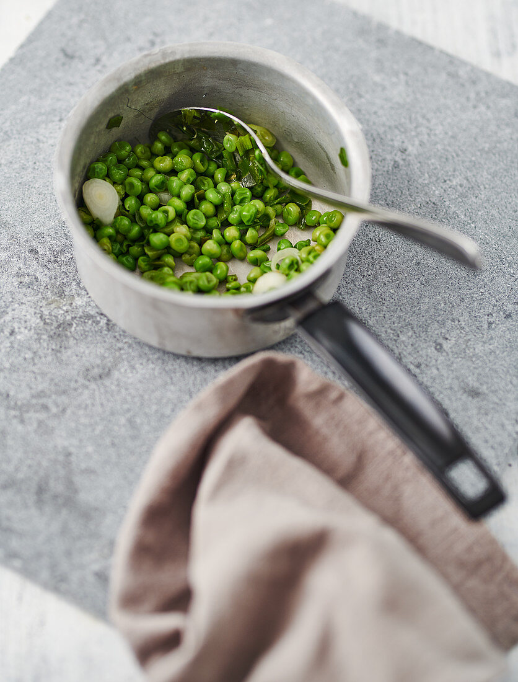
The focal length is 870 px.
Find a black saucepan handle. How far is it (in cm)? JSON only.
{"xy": [402, 405], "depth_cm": 36.2}
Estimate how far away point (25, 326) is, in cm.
43.7
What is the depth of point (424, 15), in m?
0.554
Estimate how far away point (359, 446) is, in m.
0.405
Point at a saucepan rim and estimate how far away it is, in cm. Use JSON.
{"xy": [215, 52], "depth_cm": 42.7}
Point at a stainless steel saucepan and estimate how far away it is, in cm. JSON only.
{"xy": [297, 298], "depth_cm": 37.7}
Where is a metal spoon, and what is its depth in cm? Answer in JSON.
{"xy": [368, 210], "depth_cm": 38.0}
